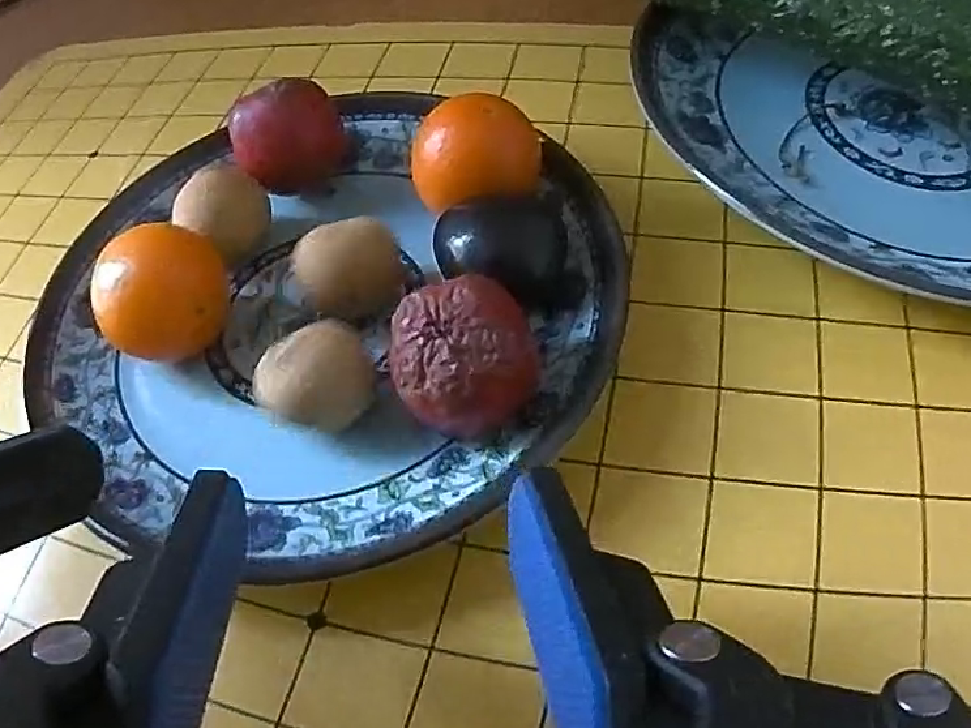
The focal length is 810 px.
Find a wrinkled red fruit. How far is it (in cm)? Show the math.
Position in the image: (463, 355)
Edges: (432, 283), (493, 437)
Size in pixels = sqrt((493 - 432)^2 + (437 - 283)^2) = 166 px
True size: about 3.2 cm
Distance = focal length * true size / size in pixels = 810 * 3.2 / 166 = 15.6 cm
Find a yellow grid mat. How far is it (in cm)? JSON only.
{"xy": [835, 453], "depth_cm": 14.6}
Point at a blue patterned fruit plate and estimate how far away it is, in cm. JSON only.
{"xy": [457, 492], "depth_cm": 15.0}
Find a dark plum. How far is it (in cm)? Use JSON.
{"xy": [500, 244], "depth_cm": 16.9}
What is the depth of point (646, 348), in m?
0.175
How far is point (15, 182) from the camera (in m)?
0.278
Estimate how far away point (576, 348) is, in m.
0.166
